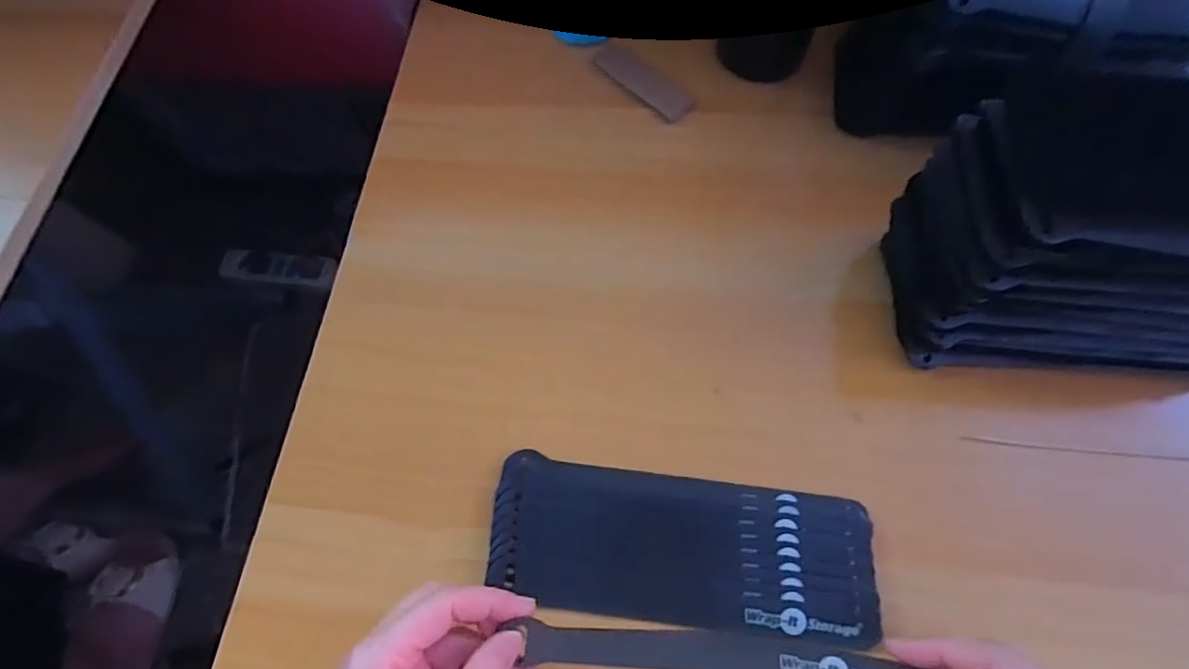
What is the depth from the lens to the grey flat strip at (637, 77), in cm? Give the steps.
Opposite edges: (598, 49), (686, 113)
Actual size parallel to the image plane ≈ 8.5 cm
Apparent size = √((686 - 598)² + (113 - 49)²) = 109 px
Focal length ≈ 600 px
Distance from the camera = focal length × actual size / apparent size = 600 × 8.5 / 109 = 46.8 cm
